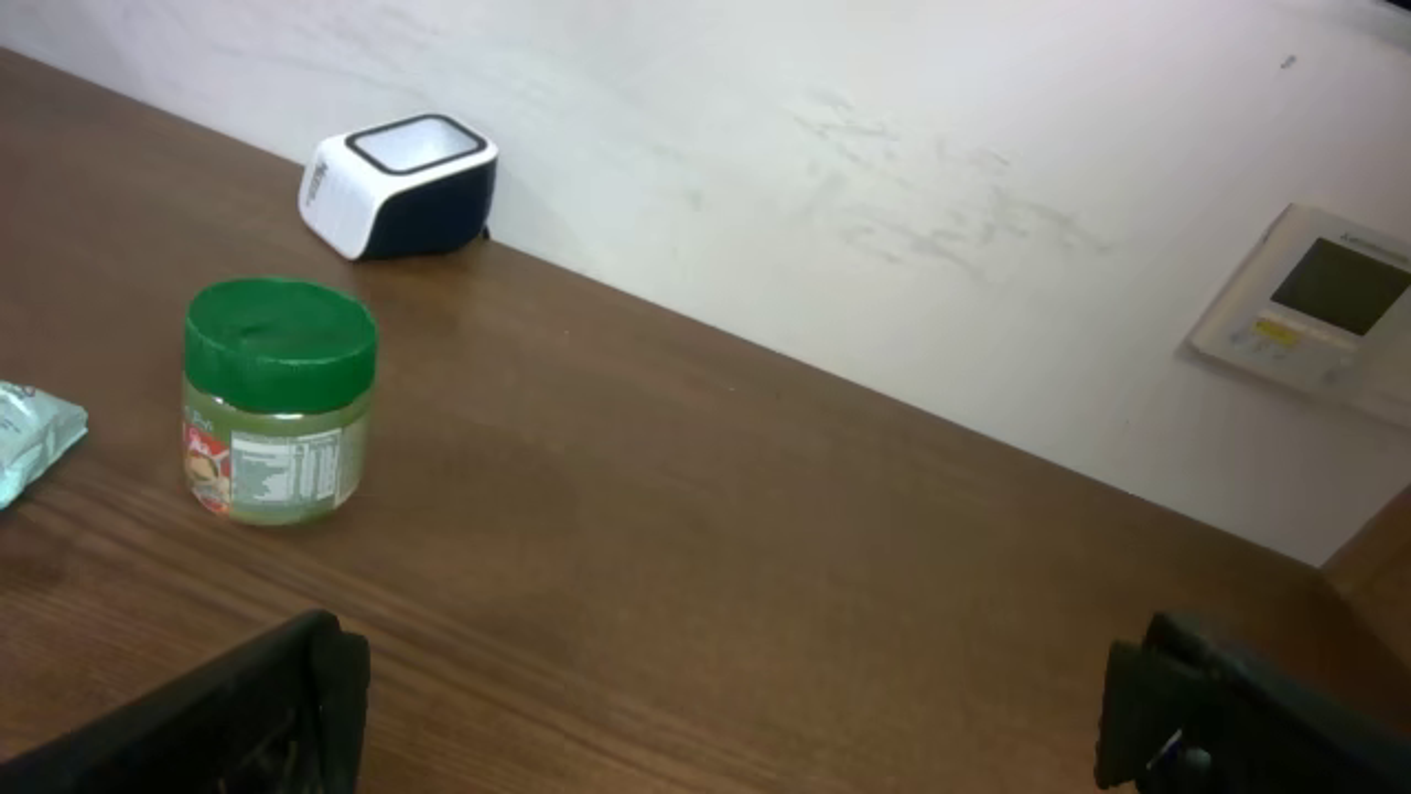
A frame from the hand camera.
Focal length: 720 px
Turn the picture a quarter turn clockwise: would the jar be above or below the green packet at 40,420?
below
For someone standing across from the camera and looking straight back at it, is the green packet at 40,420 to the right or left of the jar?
right
